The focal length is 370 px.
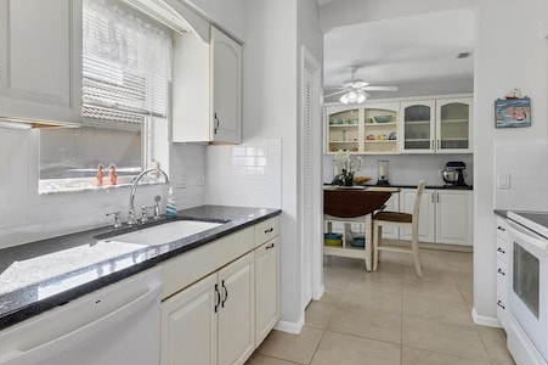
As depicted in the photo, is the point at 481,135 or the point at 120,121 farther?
the point at 481,135

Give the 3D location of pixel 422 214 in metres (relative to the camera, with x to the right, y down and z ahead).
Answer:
(2.07, 0.44, 5.39)

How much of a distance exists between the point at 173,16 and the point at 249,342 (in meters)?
2.02

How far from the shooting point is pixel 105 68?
1.99m

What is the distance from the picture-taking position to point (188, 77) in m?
2.45

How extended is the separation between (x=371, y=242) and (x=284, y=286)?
1.83 m

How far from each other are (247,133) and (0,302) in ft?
6.94

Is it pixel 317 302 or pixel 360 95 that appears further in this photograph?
pixel 360 95

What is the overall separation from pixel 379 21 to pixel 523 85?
1.21m

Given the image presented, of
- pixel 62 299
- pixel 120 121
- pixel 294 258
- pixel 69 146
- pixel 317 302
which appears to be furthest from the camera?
pixel 317 302

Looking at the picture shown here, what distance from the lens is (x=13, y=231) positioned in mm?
1425

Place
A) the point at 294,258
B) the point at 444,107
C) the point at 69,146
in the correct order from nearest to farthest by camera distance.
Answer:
the point at 69,146 < the point at 294,258 < the point at 444,107

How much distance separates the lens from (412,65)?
480 cm

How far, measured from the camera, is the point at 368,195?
13.7 ft

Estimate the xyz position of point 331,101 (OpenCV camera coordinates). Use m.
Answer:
(0.96, -1.40, 6.30)

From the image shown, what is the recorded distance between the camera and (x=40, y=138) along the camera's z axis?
1590mm

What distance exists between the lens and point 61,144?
1.76 m

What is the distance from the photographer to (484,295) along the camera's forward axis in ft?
9.88

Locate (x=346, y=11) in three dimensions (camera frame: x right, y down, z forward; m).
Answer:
(0.65, -1.54, 3.28)

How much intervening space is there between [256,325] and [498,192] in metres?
2.08

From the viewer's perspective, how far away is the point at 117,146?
7.16ft

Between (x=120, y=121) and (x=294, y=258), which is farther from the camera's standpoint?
(x=294, y=258)

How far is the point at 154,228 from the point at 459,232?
14.6 ft
